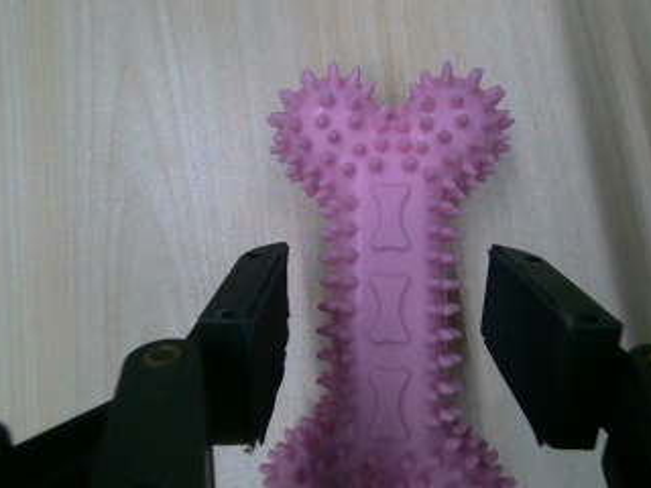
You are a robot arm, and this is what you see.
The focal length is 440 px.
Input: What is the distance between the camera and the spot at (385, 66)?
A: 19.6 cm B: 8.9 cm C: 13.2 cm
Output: C: 13.2 cm
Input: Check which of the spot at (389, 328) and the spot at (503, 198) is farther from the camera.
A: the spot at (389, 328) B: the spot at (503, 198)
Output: B: the spot at (503, 198)
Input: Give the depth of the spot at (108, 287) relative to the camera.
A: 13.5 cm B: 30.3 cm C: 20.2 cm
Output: A: 13.5 cm
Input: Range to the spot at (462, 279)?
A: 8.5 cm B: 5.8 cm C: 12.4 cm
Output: C: 12.4 cm
